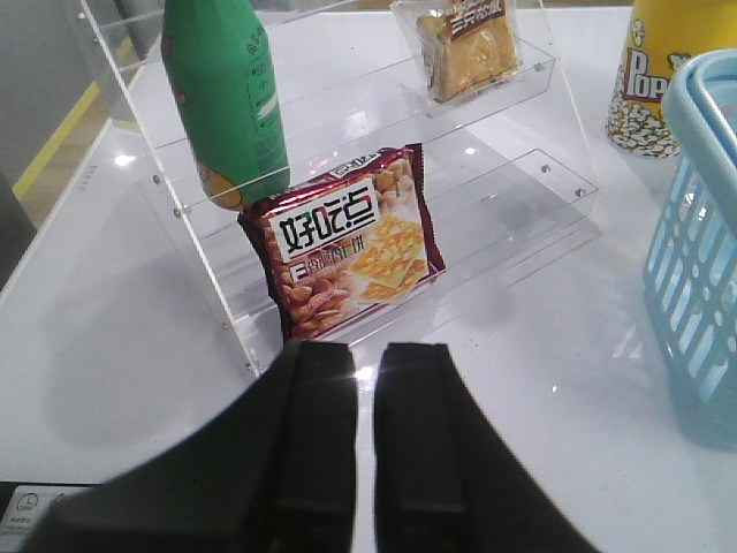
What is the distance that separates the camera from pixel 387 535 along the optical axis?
0.070 metres

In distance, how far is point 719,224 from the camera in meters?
0.330

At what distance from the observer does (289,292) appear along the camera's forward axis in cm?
39.8

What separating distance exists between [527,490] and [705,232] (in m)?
0.337

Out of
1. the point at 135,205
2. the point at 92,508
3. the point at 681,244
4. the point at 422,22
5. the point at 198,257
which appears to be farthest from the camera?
the point at 135,205

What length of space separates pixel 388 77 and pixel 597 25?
0.319m

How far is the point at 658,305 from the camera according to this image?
43.8 centimetres

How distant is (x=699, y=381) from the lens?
377mm

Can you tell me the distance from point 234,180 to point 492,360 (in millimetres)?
234

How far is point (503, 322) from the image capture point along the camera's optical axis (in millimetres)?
460

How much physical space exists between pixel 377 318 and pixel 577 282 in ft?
0.576

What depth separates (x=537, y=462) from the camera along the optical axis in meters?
0.380

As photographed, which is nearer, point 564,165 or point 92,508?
point 92,508

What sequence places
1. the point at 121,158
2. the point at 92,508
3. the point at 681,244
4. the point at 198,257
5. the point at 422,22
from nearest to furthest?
the point at 92,508, the point at 681,244, the point at 422,22, the point at 198,257, the point at 121,158

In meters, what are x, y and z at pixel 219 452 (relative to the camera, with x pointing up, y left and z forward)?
(-0.026, 0.019, 0.074)

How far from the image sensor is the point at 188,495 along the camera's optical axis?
6.4 centimetres

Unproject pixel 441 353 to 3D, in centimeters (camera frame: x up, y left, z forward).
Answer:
(-2.0, -1.4, 11.1)

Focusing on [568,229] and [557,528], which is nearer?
[557,528]

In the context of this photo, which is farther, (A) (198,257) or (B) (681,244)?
(A) (198,257)

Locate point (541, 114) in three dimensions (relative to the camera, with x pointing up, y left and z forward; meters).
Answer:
(0.159, -0.201, 0.661)

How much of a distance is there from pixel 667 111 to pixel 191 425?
381 mm

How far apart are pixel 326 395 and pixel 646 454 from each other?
14.24 inches

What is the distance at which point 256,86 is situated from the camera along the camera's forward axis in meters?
0.352
